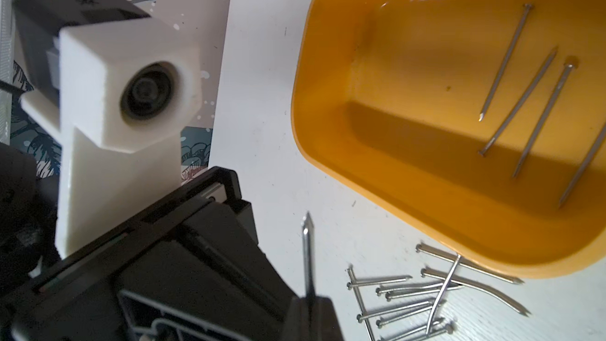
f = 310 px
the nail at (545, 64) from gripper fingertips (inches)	7.8
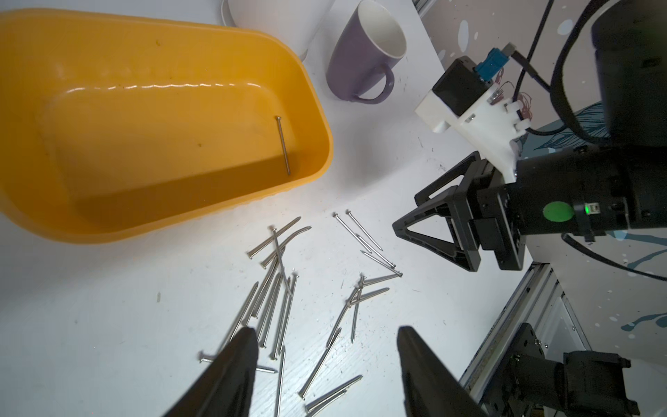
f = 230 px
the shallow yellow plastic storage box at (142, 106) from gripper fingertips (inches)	10.6
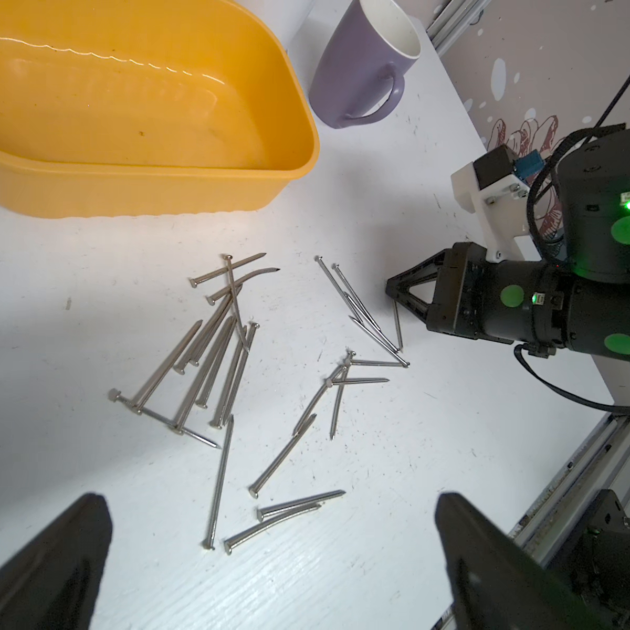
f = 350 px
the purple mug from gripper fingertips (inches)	14.8
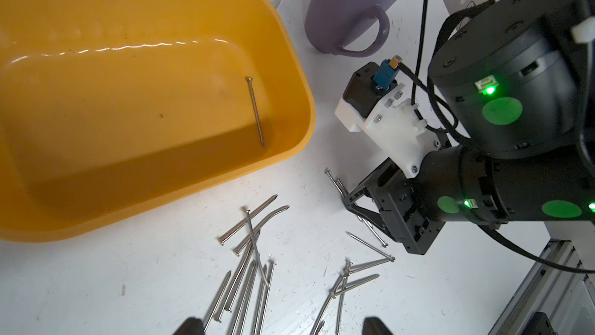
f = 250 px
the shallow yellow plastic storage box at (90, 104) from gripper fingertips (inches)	9.1
